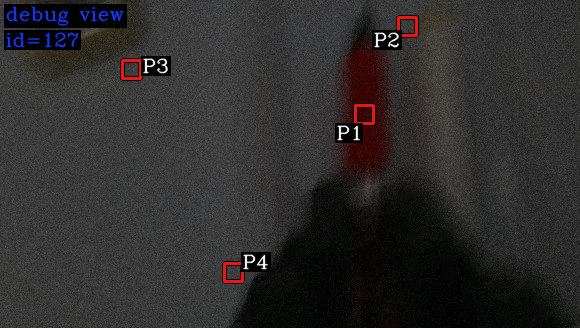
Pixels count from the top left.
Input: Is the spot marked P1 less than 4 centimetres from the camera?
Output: no
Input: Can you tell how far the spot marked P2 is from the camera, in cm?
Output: 13.8
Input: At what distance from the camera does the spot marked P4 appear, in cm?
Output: 11.6
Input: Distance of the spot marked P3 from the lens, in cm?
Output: 14.6
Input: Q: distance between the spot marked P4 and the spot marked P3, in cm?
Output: 7.7
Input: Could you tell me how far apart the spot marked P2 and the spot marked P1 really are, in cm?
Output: 5.8
